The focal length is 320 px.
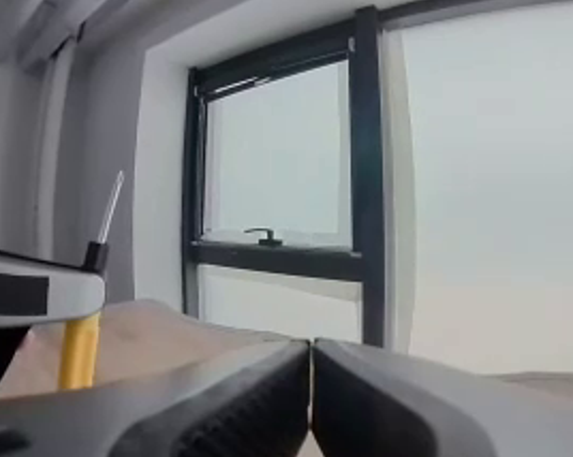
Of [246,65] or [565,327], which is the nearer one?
[565,327]

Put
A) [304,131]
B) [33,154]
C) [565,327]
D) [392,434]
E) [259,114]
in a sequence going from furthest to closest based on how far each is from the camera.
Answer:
[33,154] → [259,114] → [304,131] → [565,327] → [392,434]

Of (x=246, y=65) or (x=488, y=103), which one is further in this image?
(x=246, y=65)

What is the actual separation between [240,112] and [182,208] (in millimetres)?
534

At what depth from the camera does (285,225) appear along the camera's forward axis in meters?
1.31

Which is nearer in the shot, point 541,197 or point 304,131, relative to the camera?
point 541,197

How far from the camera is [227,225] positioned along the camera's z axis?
4.901 ft

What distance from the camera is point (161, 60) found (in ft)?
4.44

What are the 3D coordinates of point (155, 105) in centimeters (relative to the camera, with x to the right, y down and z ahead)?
(-60.9, -54.6, 135.6)

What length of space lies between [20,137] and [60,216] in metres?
0.62

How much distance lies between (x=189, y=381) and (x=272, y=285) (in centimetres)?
127.8

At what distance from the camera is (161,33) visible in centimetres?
122.7

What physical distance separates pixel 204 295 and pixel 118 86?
1130mm

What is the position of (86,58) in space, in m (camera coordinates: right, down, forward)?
(-1.269, -1.014, 1.675)

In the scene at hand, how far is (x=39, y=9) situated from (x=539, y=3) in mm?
2425

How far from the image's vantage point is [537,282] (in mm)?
801

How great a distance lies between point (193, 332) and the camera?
3.001 ft

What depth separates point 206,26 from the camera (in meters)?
1.11

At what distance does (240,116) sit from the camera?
1401 millimetres

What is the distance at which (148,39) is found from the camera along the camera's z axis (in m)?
1.29

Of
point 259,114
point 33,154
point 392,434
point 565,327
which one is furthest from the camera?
point 33,154

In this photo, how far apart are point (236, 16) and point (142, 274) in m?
1.12

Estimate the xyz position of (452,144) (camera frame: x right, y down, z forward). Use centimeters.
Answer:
(52.8, -26.1, 92.4)
